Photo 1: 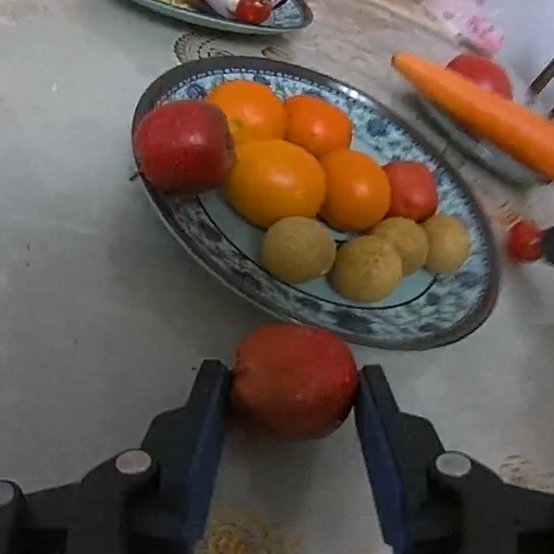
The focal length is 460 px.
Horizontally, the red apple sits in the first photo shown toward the right.
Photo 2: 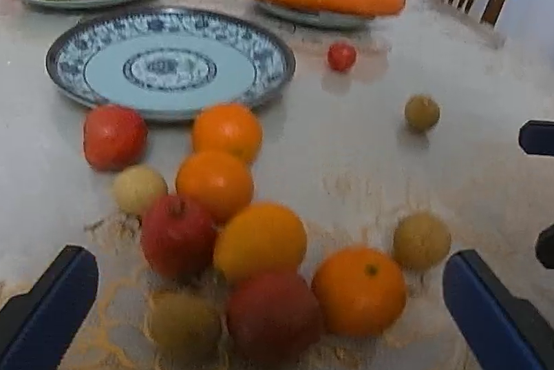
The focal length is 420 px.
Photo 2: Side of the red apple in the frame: left.
